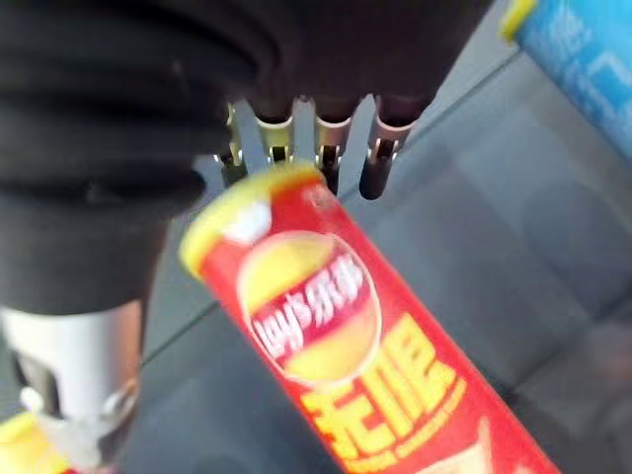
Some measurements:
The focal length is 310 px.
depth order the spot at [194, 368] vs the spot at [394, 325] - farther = The spot at [194, 368]
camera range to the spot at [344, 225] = 11.1 cm
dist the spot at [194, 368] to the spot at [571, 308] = 35.7 cm
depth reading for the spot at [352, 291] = 10.3 cm
